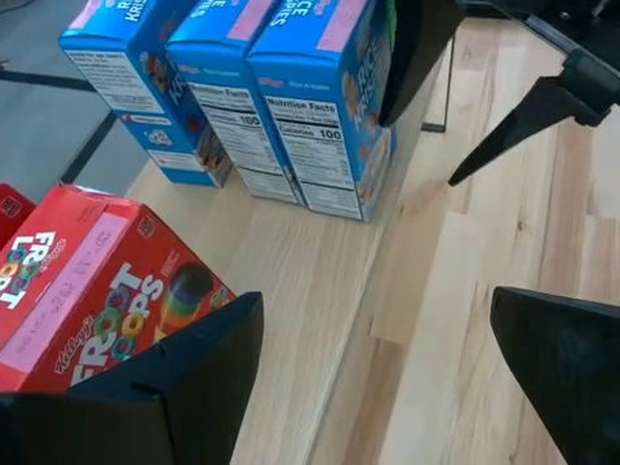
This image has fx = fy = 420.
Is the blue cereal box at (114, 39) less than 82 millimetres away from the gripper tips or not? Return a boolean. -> false
